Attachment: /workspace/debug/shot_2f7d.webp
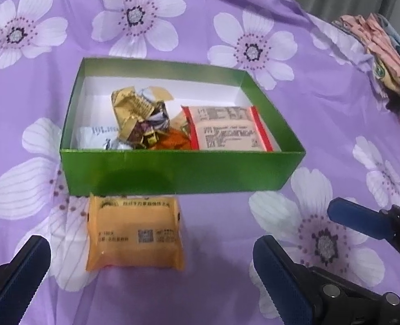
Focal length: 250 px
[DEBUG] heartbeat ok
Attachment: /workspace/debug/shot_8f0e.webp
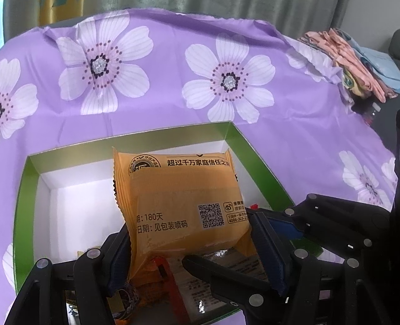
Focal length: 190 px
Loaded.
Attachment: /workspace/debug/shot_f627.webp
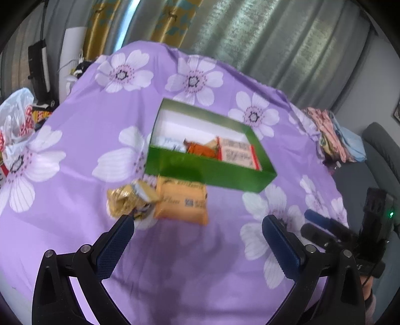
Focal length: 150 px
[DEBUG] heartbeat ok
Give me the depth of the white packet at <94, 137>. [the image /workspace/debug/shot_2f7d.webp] 24.8 centimetres.
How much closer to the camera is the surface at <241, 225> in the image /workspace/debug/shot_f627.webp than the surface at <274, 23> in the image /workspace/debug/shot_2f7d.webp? 29.4 centimetres.
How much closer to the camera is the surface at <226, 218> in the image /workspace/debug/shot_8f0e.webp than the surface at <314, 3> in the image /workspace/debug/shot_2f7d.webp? 81.7 centimetres.
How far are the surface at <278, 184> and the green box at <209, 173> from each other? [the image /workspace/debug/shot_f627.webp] 24.4 centimetres.
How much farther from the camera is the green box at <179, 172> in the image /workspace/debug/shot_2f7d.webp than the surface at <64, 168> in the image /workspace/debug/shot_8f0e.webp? 6.0 centimetres.
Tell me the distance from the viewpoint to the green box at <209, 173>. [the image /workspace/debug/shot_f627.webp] 27.6 centimetres.
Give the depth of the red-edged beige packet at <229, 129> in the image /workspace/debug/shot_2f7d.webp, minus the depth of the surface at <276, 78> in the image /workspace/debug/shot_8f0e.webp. -16.2 centimetres.
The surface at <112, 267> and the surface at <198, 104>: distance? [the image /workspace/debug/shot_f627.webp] 60.6 centimetres.
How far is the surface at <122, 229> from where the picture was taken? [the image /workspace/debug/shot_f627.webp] 8.7 centimetres.
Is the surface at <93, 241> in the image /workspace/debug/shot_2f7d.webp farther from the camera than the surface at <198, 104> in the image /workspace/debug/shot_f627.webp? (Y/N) N.
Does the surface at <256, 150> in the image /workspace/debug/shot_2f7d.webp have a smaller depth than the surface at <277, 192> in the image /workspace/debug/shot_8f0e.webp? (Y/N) N.
